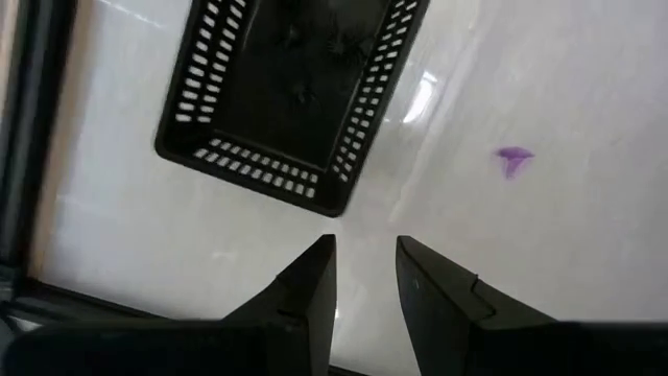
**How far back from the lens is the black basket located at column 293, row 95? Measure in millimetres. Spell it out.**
Two hundred twenty-nine millimetres.

